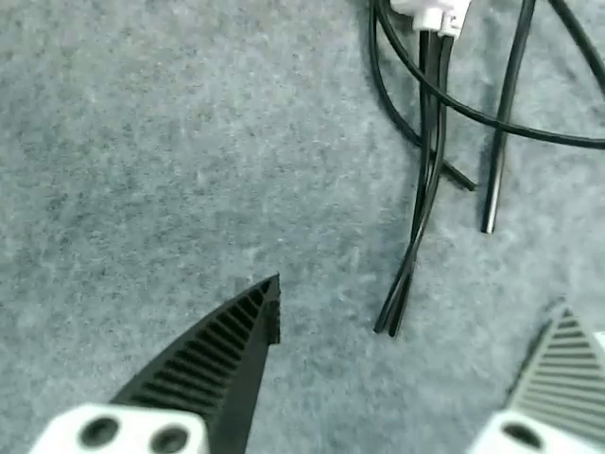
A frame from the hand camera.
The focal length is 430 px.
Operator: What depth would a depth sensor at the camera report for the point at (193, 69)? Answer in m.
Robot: 0.192
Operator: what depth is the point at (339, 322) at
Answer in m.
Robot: 0.185
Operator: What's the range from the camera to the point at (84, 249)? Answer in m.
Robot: 0.194
